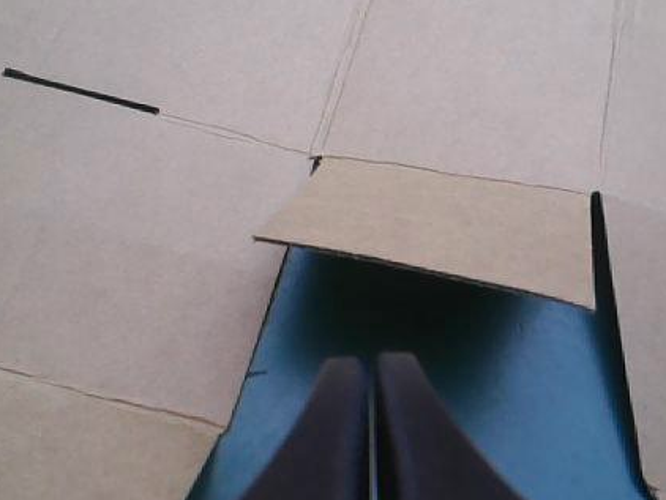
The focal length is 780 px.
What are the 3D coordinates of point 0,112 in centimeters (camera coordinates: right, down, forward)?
(-11.7, -4.9, 28.0)

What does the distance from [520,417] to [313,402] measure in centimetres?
16.1

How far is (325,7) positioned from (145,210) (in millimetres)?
111

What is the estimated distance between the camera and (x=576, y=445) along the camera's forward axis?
24.5cm

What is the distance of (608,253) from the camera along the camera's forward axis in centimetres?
27.3

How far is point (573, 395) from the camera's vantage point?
0.251m

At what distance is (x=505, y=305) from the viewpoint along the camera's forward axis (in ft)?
0.860

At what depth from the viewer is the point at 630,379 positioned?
0.255 meters

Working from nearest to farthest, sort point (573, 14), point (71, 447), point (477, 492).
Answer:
1. point (477, 492)
2. point (71, 447)
3. point (573, 14)

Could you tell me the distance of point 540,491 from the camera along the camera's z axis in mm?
238

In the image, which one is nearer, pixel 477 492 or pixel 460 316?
pixel 477 492

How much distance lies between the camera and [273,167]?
0.277 m

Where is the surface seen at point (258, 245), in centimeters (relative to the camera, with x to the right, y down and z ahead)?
(-2.5, -0.2, 26.5)

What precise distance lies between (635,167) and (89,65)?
0.206 meters

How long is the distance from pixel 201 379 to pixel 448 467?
17.0 cm

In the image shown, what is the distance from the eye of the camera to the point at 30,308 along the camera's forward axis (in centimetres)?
25.1

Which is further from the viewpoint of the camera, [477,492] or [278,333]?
[278,333]

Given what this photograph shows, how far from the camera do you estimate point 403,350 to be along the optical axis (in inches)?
9.94

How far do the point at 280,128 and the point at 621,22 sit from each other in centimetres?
15.2

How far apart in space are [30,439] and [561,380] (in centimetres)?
16.3

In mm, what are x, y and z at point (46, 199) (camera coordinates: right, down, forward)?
(-96, -17, 267)

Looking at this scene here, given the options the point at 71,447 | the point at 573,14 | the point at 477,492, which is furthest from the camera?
the point at 573,14

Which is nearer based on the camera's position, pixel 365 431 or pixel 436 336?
pixel 365 431
